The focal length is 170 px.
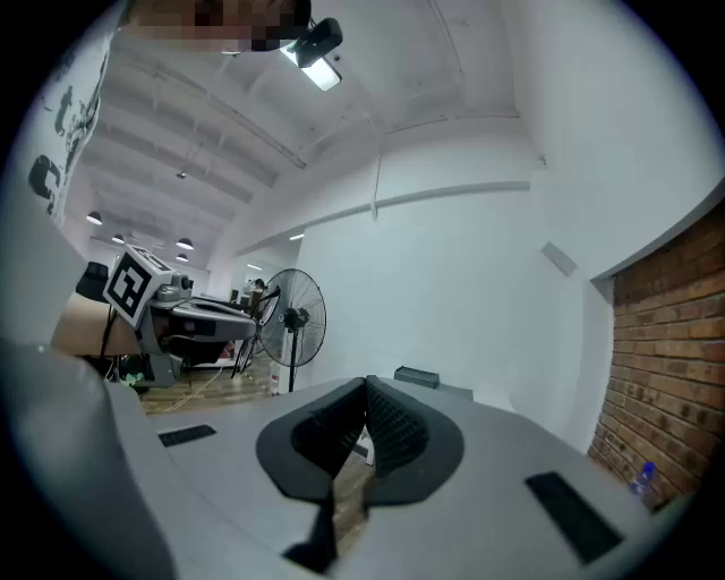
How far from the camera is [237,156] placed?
8.595ft

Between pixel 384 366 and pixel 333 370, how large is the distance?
1.676ft

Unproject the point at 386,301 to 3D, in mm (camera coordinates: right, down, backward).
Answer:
(175, 103, -1312)

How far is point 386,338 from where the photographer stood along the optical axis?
1249 millimetres

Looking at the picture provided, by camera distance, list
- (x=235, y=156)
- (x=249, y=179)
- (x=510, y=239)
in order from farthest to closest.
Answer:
(x=249, y=179), (x=235, y=156), (x=510, y=239)

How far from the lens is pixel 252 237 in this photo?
10.550 feet

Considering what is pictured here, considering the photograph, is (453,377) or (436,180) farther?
(436,180)

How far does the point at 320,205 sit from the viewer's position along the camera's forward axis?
79.26 inches

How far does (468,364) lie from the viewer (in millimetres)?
918

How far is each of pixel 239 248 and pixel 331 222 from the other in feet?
10.40

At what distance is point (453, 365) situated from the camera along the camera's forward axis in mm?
963

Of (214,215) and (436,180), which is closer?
(436,180)

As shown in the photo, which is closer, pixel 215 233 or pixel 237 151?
pixel 237 151

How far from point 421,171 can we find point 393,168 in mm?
334

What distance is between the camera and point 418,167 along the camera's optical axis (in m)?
1.36

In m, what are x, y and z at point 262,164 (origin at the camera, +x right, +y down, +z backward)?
(-2.260, -2.747, -2.966)

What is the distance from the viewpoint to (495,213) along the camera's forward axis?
1.00 m

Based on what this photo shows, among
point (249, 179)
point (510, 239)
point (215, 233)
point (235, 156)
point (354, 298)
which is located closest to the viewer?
point (510, 239)

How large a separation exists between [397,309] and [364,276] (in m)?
0.42

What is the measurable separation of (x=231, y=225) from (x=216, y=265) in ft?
4.92

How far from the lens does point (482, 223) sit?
40.96 inches

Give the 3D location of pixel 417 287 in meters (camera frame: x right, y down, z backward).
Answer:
(0.386, -0.011, -1.211)

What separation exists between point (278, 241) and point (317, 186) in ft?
3.87
